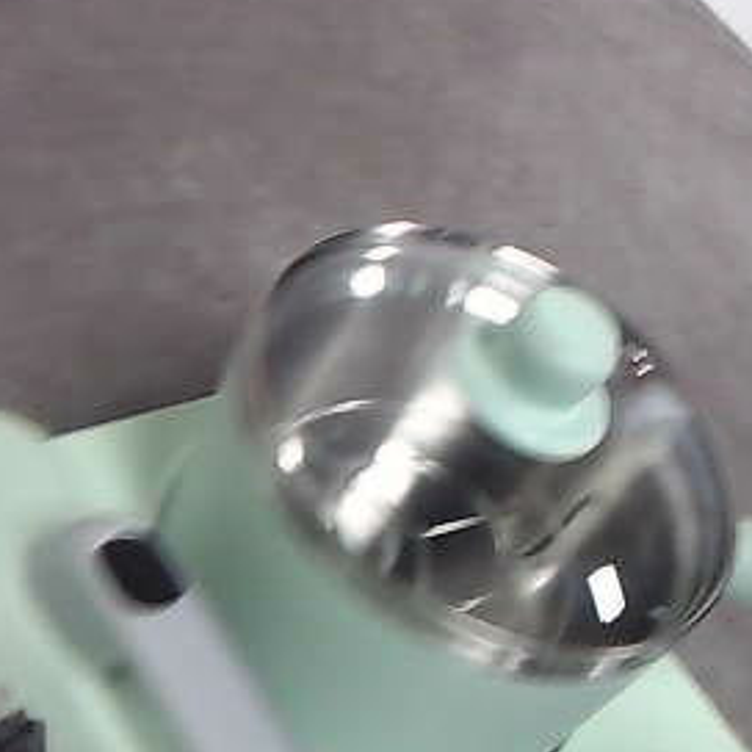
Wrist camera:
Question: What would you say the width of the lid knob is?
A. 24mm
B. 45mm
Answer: B

